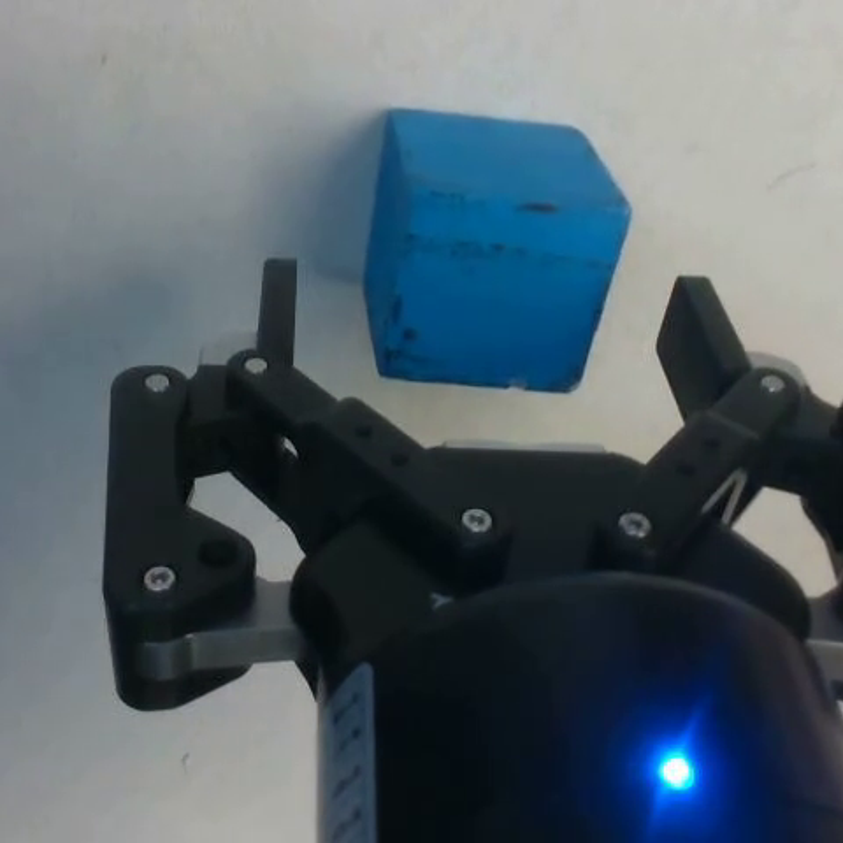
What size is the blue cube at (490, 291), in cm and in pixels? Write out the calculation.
Physical size ≈ 6.7 cm
Edges: (481, 385), (509, 121)
Size in pixels = √((509 - 481)² + (385 - 121)²) = 265 px
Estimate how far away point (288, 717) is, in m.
0.399
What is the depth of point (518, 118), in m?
0.273
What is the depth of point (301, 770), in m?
0.418
